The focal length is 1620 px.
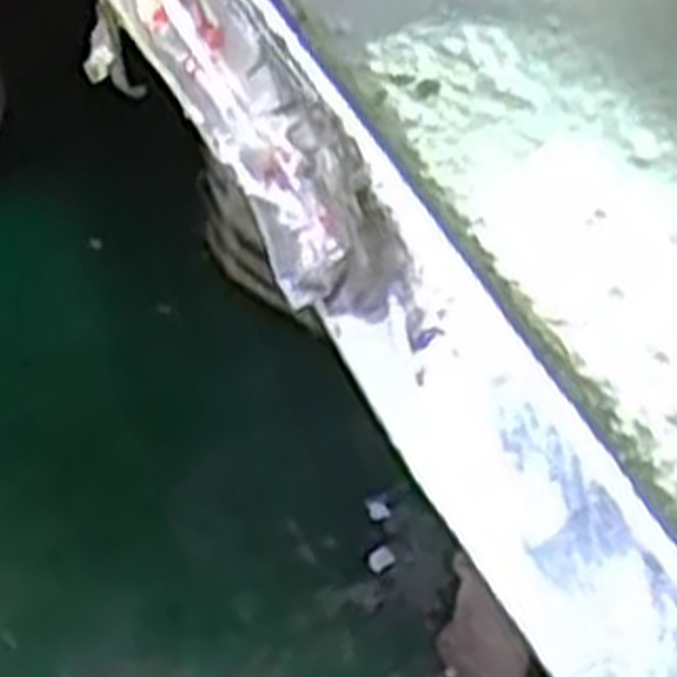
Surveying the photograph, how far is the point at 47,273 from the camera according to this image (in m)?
1.43

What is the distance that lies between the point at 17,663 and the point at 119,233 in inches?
17.48

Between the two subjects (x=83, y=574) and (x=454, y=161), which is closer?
(x=454, y=161)

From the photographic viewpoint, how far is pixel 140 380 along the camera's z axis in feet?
4.50

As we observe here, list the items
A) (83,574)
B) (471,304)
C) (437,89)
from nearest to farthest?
(471,304) → (437,89) → (83,574)

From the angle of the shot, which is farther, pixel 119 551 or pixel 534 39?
pixel 119 551

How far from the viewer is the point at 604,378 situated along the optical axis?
1.515ft

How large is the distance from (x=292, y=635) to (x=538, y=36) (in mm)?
717

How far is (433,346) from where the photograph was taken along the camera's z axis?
476 millimetres

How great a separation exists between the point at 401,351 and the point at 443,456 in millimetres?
37

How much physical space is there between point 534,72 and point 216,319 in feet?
2.93

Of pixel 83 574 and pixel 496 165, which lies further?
pixel 83 574

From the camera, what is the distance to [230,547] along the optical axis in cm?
124.8

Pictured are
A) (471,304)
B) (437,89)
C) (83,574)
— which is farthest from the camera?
(83,574)

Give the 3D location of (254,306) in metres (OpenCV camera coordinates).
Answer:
(-0.074, -0.028, 1.424)

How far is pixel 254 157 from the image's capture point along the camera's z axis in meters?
0.55

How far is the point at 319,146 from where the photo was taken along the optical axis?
1.729ft

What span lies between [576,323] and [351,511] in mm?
819

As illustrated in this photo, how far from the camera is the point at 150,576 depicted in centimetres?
122.1

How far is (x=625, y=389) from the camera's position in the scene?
45.7cm

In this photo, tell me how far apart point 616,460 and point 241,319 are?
100.0 centimetres

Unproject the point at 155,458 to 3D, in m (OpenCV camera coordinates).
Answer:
(-0.149, 0.098, 1.319)

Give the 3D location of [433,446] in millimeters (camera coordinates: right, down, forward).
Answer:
(26, 30, 466)
